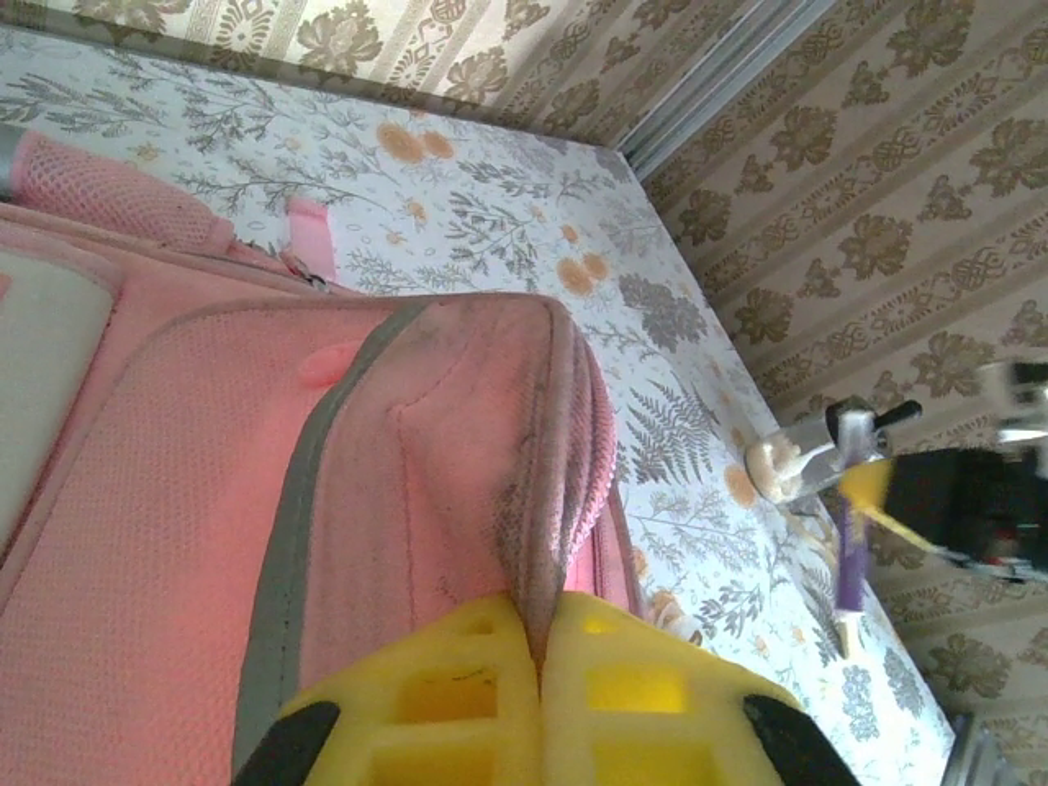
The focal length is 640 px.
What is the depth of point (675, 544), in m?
0.481
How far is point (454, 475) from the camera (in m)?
0.116
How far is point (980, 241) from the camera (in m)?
0.587
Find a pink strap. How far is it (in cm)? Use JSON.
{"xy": [311, 233], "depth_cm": 39.6}
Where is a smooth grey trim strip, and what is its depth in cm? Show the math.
Pixel: (740, 53)
Endpoints: (705, 55), (739, 91)
Span in the image = √((739 − 705)² + (91 − 55)²) = 50 px
Actual span ≈ 5.4 cm
Distance from the camera = focal length × actual span / span in the image = 640 × 5.4 / 50 = 69.1 cm
